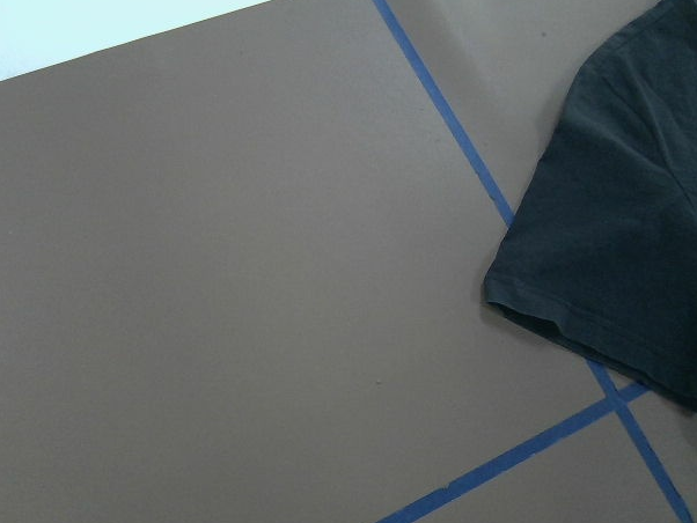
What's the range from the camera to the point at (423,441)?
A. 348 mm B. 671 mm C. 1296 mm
A
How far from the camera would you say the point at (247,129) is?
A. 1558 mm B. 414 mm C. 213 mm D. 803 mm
B
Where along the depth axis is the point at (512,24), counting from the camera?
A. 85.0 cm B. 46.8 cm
B
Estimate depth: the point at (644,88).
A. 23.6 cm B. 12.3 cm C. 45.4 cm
C
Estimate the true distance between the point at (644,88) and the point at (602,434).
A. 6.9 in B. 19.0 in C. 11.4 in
C
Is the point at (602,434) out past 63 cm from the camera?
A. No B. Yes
A
